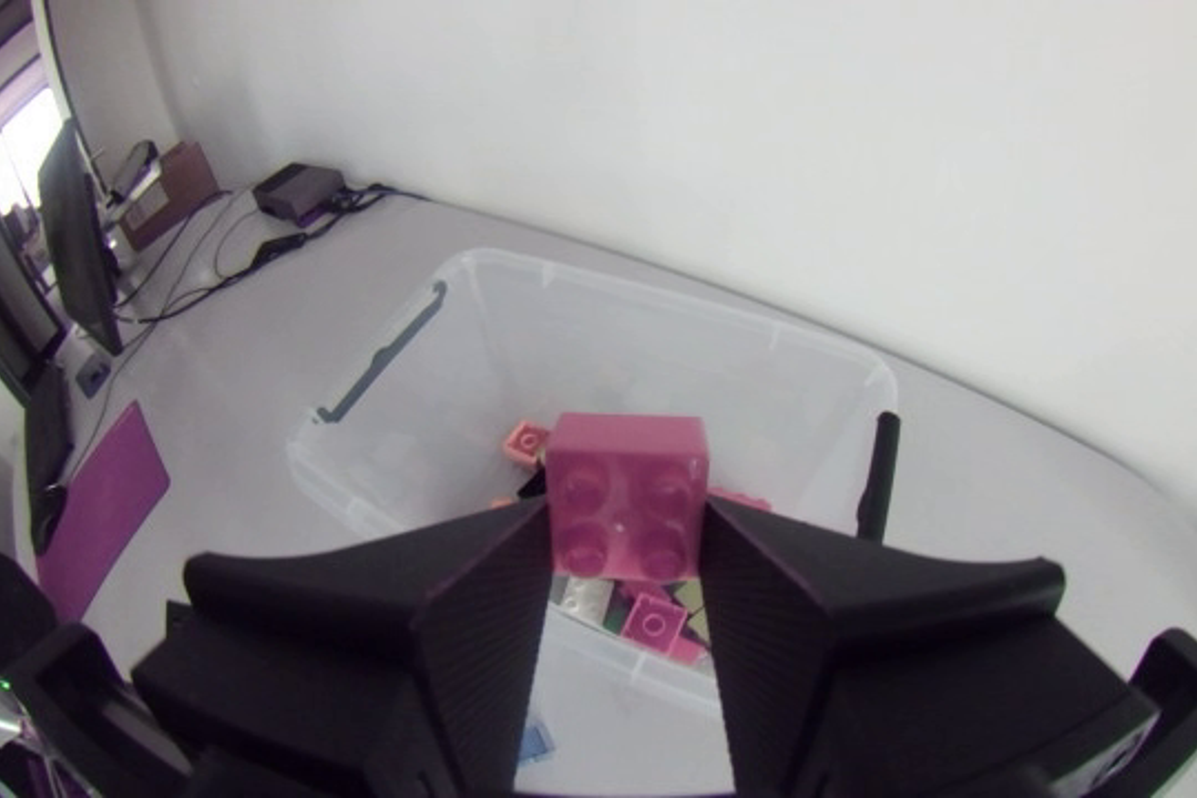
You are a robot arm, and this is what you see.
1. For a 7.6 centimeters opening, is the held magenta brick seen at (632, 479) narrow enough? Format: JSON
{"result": true}
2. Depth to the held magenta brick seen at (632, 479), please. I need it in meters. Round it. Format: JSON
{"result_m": 0.09}
